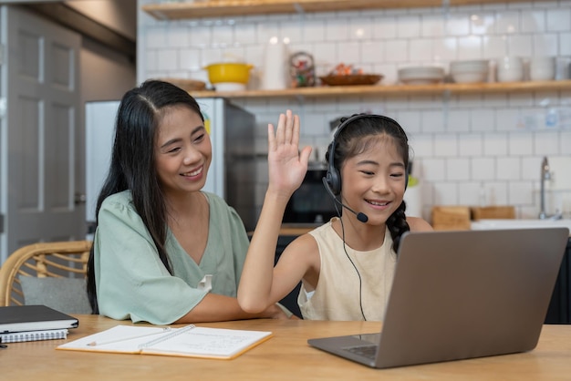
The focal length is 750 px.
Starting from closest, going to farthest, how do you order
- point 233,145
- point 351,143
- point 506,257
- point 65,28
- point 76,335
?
point 506,257 → point 76,335 → point 351,143 → point 233,145 → point 65,28

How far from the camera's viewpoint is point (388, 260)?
187cm

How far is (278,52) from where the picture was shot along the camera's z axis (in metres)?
4.16

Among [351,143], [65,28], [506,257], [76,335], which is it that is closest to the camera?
[506,257]

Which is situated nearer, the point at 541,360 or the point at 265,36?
the point at 541,360

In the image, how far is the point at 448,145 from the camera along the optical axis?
4215 millimetres

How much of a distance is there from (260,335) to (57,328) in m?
0.39

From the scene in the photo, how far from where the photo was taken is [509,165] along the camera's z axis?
418 cm

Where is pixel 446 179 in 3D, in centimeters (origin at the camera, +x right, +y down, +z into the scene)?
(91, -6, 422)

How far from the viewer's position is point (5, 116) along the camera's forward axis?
4594 millimetres

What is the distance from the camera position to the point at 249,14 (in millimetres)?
4402

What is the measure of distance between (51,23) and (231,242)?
354 centimetres

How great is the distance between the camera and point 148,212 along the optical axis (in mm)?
1842

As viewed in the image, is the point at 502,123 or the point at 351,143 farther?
the point at 502,123

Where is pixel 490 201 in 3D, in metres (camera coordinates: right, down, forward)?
(1.15, 0.06, 4.18)

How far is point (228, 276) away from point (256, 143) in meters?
2.43

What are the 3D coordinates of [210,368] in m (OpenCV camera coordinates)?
(-0.12, 0.28, 1.16)

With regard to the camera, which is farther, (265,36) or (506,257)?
(265,36)

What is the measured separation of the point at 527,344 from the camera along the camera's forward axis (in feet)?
4.15

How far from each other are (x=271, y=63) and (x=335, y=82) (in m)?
0.39

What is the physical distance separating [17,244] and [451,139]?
8.93 feet

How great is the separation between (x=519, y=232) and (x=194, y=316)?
2.48 feet

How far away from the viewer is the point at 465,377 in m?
1.11
